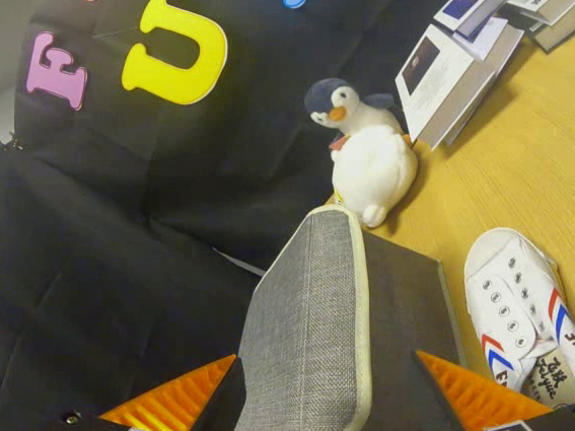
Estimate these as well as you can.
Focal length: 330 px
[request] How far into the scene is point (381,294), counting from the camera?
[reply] It's 10.5 inches away.
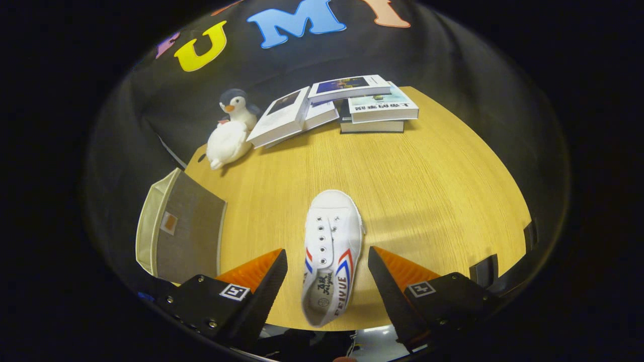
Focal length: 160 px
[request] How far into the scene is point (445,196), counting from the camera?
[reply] It's 9.3 inches away.
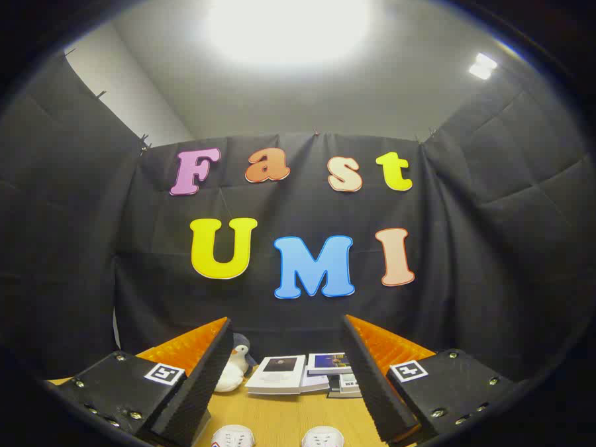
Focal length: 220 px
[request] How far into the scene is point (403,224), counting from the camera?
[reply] It's 38.0 inches away.
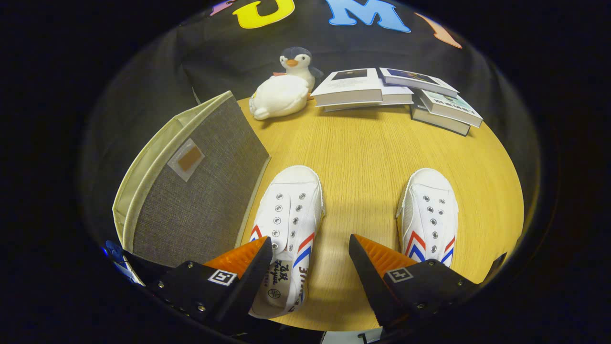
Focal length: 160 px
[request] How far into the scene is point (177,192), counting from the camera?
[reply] It's 4.8 inches away.
